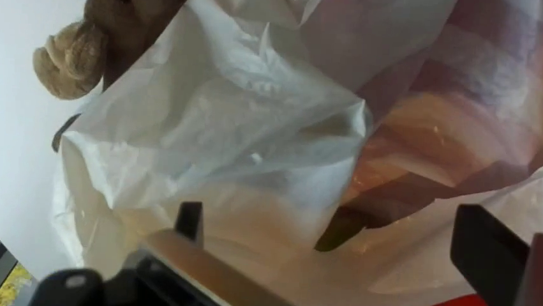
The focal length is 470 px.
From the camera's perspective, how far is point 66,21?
31.2cm

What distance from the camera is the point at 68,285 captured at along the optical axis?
0.097 meters

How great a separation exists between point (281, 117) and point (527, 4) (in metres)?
0.147

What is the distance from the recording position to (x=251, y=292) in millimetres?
93

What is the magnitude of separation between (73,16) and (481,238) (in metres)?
0.281

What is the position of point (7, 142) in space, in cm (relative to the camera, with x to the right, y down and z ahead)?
(-22.3, -0.9, 38.2)

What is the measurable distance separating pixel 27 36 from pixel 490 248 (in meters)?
0.316

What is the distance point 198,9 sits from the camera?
0.229 m

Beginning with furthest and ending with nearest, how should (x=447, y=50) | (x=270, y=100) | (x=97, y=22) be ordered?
(x=447, y=50), (x=97, y=22), (x=270, y=100)

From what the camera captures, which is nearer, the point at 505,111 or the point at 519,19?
the point at 519,19

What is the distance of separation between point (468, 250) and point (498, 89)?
167mm

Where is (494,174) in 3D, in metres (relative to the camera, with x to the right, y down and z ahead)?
(0.150, 0.015, 0.328)

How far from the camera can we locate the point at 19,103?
0.357 m

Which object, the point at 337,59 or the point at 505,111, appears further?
the point at 505,111

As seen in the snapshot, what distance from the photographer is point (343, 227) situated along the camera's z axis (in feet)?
1.164

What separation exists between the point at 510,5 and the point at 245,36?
146 millimetres

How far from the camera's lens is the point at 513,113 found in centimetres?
29.8

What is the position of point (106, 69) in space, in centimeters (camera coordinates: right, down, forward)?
(-9.6, -4.8, 26.6)

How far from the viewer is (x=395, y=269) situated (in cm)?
30.6

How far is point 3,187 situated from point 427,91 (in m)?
0.368

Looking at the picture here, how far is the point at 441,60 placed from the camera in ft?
0.946

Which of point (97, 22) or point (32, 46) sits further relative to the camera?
point (32, 46)

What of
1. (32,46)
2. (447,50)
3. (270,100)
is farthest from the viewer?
(32,46)
